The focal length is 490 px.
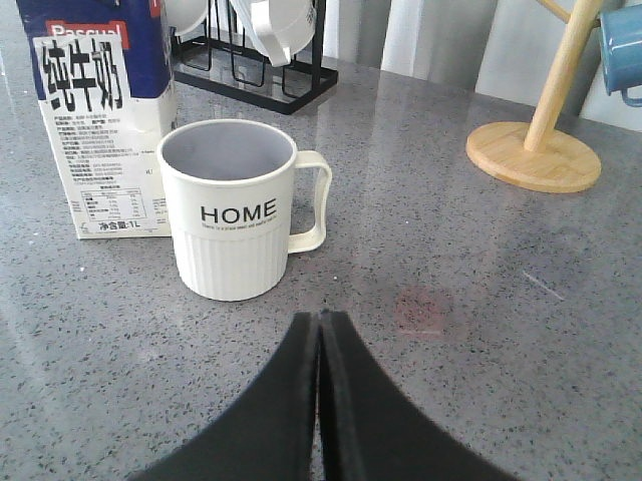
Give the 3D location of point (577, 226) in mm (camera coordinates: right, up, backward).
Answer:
(224, 2, -430)

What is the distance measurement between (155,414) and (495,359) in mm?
202

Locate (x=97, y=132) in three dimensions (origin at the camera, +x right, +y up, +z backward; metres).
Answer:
(-0.149, 0.065, -0.336)

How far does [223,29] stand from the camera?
2.489 feet

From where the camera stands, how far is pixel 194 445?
0.064m

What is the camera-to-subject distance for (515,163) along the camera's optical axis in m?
0.490

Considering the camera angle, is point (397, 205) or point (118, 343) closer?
point (118, 343)

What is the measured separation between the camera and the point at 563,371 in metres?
0.306

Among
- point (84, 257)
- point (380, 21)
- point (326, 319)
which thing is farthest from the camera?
point (380, 21)

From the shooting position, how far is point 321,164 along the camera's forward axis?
1.058ft

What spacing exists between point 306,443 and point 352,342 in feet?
0.106

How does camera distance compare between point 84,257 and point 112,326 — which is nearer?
point 112,326

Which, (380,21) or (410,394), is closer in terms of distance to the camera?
(410,394)

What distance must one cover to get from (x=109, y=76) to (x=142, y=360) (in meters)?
0.179

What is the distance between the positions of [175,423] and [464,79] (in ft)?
1.980

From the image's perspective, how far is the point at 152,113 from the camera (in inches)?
13.05

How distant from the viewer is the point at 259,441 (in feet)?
0.212

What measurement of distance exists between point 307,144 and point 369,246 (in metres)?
0.173

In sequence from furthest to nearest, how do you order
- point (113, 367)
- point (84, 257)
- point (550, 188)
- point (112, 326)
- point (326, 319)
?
point (550, 188), point (84, 257), point (112, 326), point (113, 367), point (326, 319)

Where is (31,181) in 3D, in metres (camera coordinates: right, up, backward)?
(-0.243, 0.040, -0.423)

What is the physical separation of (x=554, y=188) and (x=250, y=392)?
1.506 feet

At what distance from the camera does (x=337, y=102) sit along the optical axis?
607 mm

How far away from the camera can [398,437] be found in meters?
0.065
